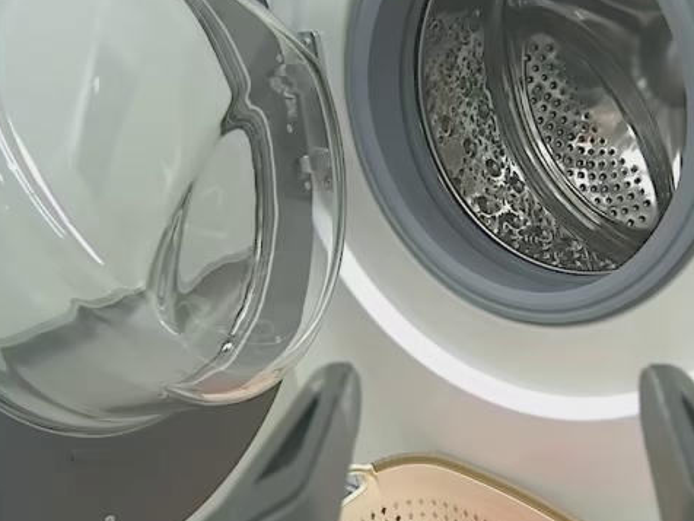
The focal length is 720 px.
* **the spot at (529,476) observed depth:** 58 cm
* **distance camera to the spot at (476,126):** 55 cm
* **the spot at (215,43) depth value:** 41 cm
